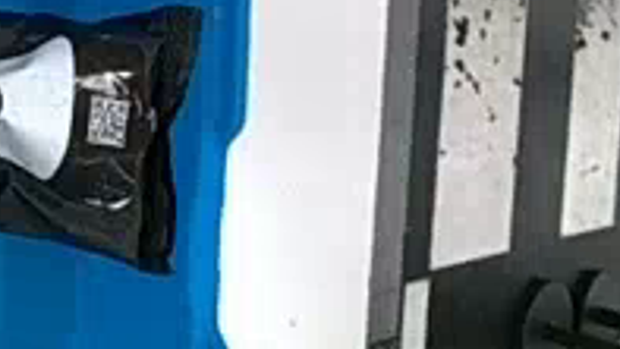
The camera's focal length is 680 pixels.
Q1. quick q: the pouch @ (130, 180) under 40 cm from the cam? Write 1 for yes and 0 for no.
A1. 1

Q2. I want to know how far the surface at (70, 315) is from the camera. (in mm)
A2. 294 mm

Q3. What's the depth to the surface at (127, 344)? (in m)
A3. 0.279 m

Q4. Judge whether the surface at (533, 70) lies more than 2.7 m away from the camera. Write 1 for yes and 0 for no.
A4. 0

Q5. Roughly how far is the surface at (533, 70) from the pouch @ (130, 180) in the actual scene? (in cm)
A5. 209.1 cm

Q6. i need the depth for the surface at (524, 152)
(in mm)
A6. 2194 mm

